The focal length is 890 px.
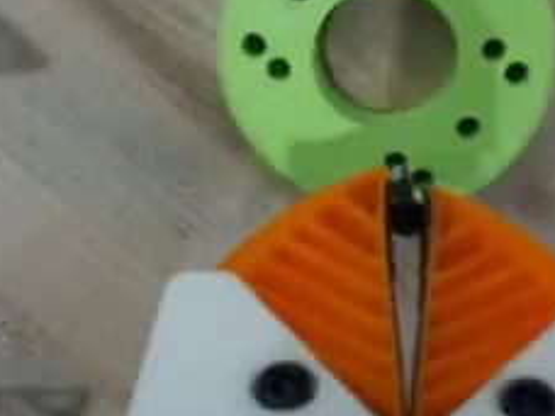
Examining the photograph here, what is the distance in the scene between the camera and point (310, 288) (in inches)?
6.52

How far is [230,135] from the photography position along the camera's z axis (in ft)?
0.860

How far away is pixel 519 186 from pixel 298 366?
133mm

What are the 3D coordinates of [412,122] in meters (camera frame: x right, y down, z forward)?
(0.036, -0.023, 0.234)

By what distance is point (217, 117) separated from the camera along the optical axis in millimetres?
261

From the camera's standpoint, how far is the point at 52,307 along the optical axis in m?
0.289

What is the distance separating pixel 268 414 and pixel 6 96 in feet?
0.542

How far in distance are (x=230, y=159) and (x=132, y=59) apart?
4.0cm

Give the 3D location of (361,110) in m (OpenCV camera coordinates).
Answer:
(0.023, -0.027, 0.241)

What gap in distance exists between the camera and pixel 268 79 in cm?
23.5

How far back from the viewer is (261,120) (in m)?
0.239

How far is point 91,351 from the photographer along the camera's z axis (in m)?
0.293

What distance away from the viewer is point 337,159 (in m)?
0.239

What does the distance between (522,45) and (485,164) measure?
3.3cm

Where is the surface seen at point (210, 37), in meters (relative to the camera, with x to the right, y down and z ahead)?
(-0.018, -0.048, 0.253)

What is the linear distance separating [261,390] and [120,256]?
147mm

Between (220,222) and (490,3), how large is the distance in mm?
104

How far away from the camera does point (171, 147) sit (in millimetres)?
266
